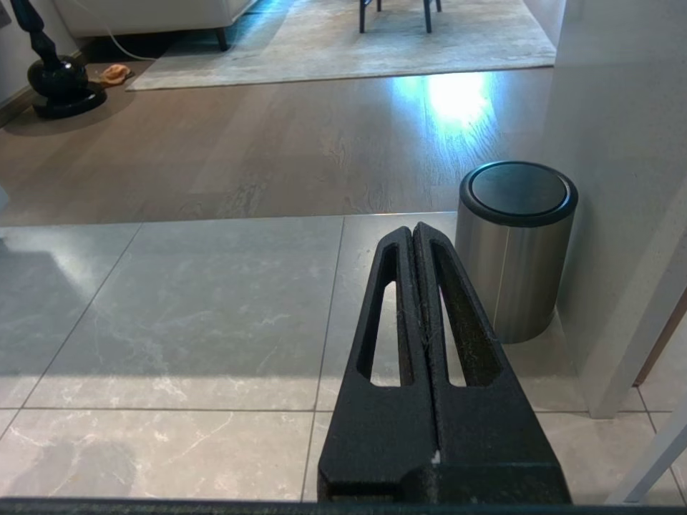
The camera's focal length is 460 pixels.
The depth at point (0, 206) is 1.30 m.
Relative to the camera, the black-topped can at (517, 246) sits at a depth of 0.76 m.
Point (242, 114) is at a depth of 1.79 m.
Looking through the camera, point (280, 336) is about 0.99 m away.
